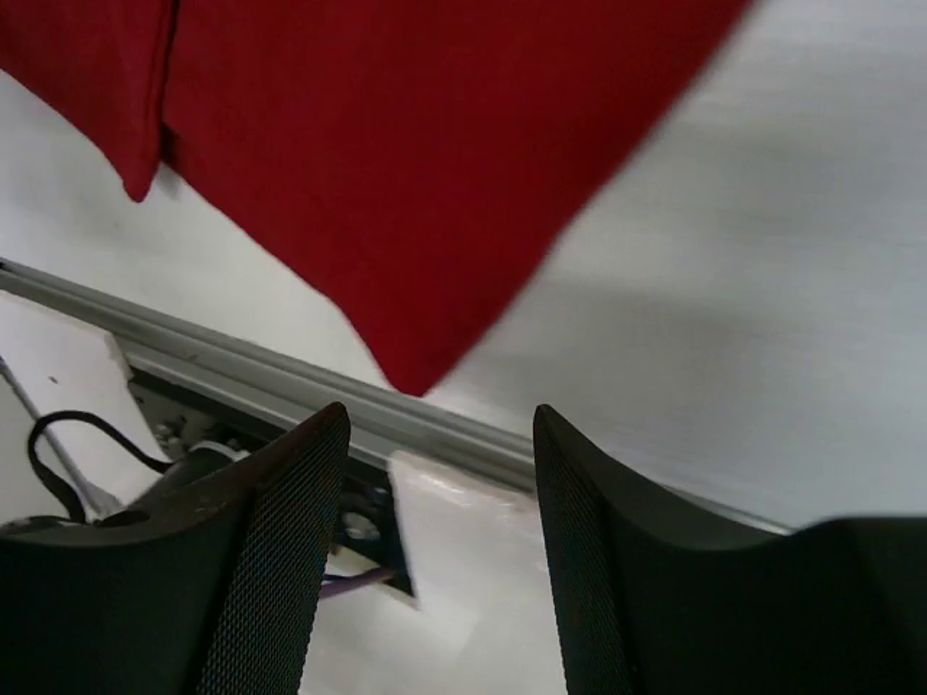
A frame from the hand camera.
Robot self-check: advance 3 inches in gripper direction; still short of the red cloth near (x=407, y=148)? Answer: no
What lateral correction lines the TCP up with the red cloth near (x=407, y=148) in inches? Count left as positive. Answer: +0.4
